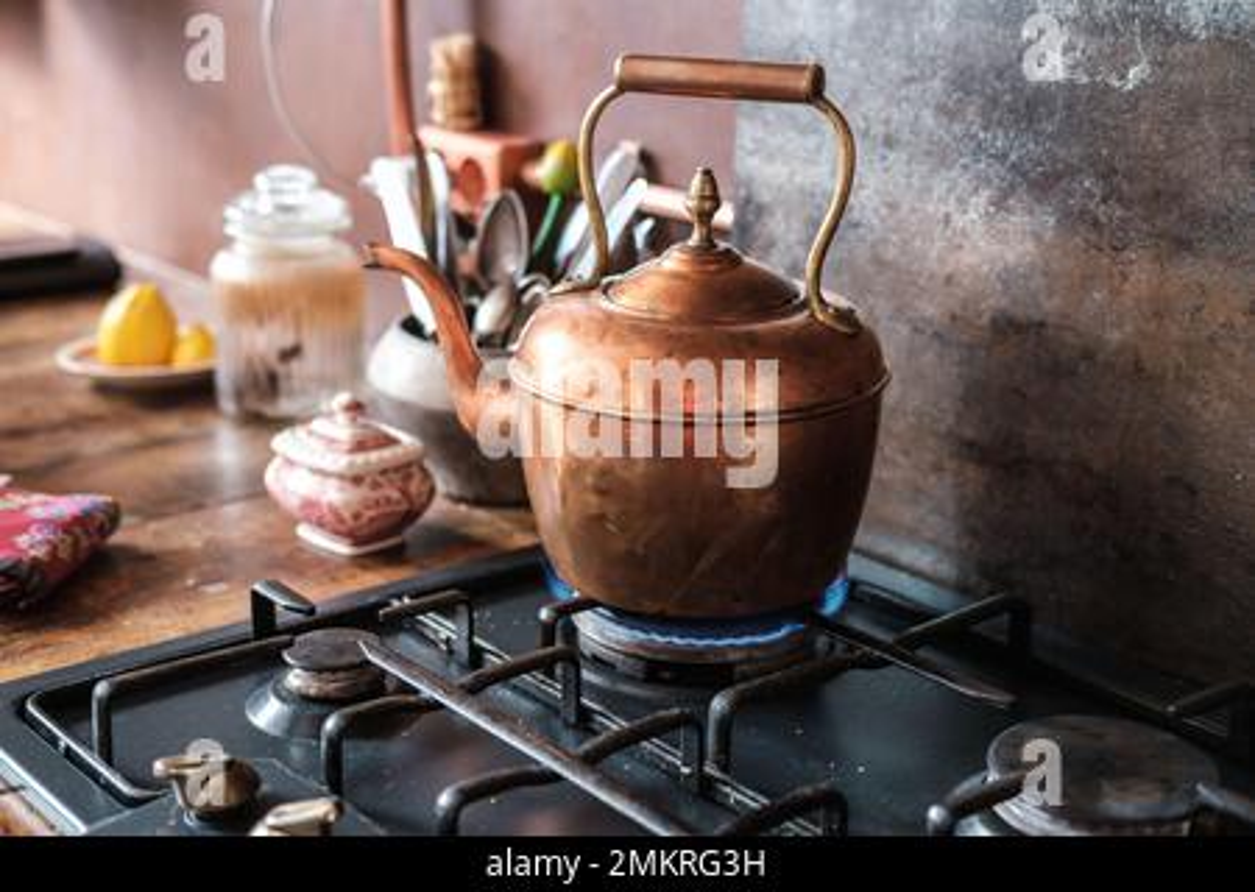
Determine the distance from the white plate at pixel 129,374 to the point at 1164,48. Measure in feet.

2.8 feet.

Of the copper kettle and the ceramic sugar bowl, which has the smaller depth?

The copper kettle.

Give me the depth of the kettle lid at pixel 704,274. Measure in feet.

4.8 feet.

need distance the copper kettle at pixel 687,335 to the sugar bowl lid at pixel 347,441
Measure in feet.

1.1 feet.

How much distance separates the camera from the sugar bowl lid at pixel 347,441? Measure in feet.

5.5 feet.

